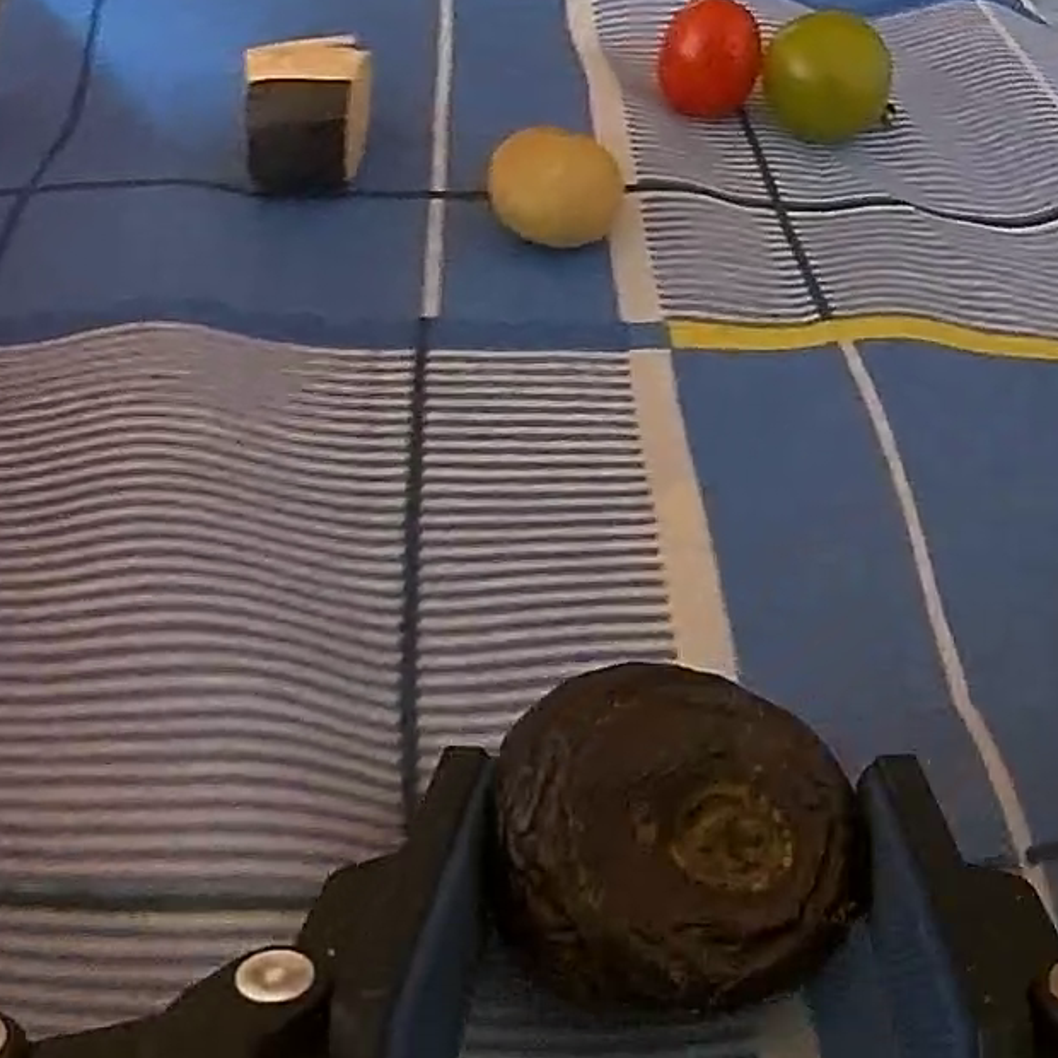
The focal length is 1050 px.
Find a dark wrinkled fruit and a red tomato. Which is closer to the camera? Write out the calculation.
Dark wrinkled fruit: pixel (680, 842), depth ~ 10.4 cm
Red tomato: pixel (707, 63), depth ~ 24.1 cm
Compare the depths: 10.4 < 24.1
Answer: dark wrinkled fruit
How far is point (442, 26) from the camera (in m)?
0.256
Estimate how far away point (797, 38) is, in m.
0.239
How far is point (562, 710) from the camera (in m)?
0.112
